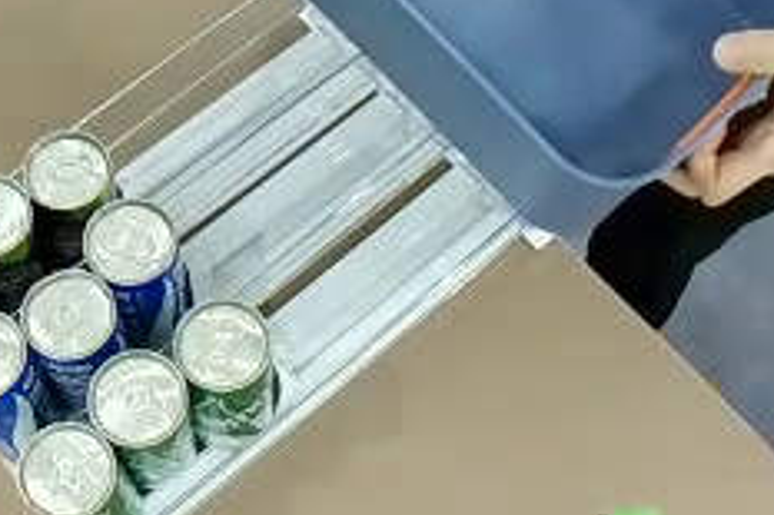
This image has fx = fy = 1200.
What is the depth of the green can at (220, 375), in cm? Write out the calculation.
Actual size ~ 4.3 cm
Edge pixels: (189, 385), (269, 361)
Size in the image = sqrt((269 - 189)**2 + (385 - 361)**2) = 84 px
Depth = focal length * actual size / size in the image = 1200 * 4.3 / 84 = 61.4 cm
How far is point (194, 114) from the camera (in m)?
0.840
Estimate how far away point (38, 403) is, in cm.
66.3
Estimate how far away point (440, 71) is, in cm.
54.9
